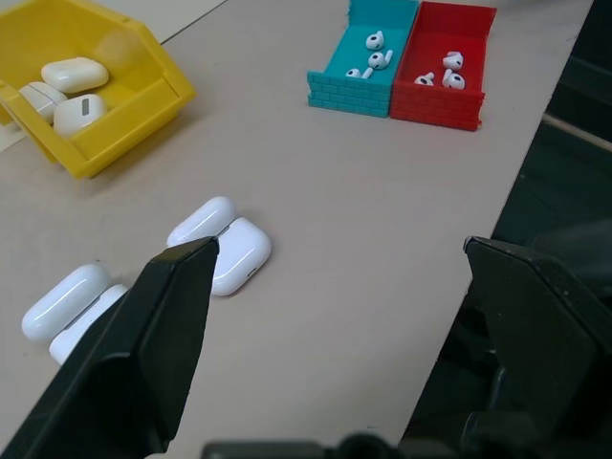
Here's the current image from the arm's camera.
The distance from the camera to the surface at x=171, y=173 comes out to 29.4 centimeters.
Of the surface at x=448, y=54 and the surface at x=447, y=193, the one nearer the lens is the surface at x=447, y=193.
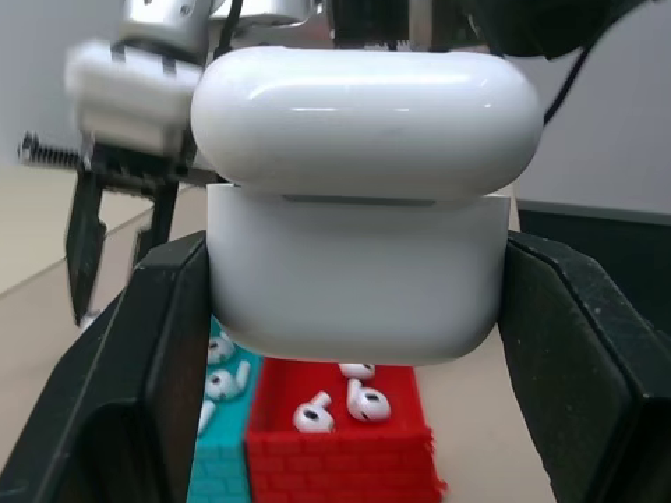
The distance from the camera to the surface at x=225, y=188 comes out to 8.7 centimeters.
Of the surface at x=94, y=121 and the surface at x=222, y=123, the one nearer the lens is the surface at x=222, y=123.
